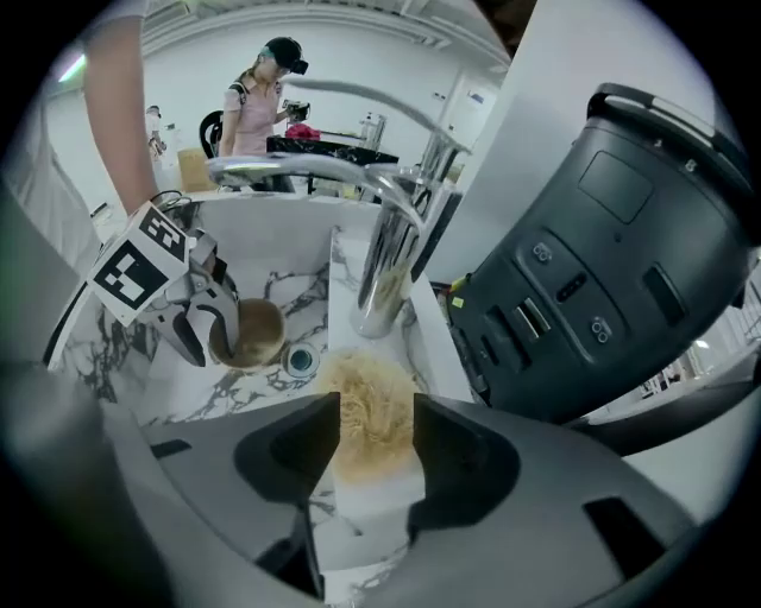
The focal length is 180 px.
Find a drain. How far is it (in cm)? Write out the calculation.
Location: (299, 360)
Endpoints: (300, 342), (300, 377)
Span in pixels = 377 - 342 = 35 px
True span: about 5.6 cm
Depth = focal length * true span / span in pixels = 180 * 5.6 / 35 = 28.8 cm
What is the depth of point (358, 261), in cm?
24.3
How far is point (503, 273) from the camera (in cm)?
46.0
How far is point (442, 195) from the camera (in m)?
0.09
